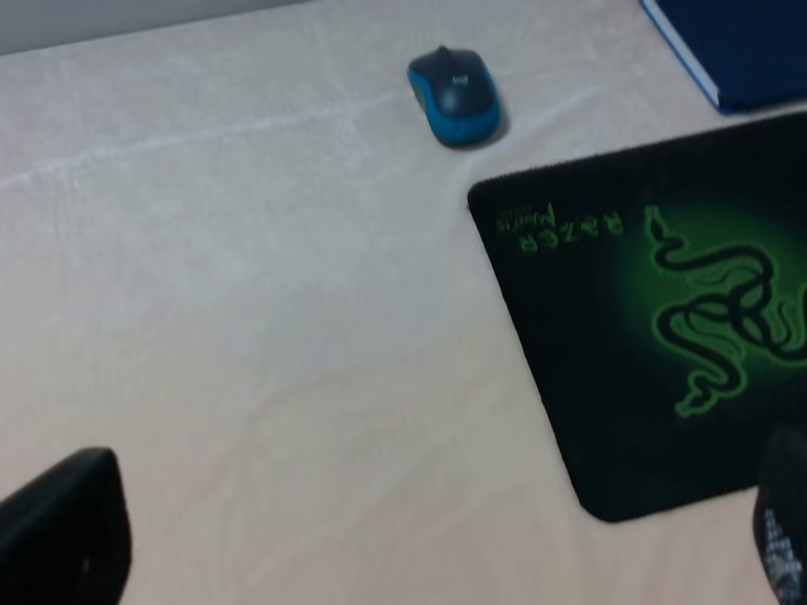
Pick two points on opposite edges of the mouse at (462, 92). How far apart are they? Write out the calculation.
Physical span ≈ 5.4 cm
Edges: (424, 111), (492, 79)
Span in pixels = √((492 − 424)² + (111 − 79)²) = 75 px
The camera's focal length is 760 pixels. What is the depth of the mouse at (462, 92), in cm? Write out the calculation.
Depth = focal length × physical span / span in pixels = 760 × 5.4 / 75 = 54.7 cm
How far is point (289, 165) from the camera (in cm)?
55.1
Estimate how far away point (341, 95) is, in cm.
59.0
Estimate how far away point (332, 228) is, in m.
0.519
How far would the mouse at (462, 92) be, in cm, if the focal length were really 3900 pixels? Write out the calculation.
Depth = focal length × physical span / span in pixels = 3900 × 5.4 / 75 = 280.8 cm
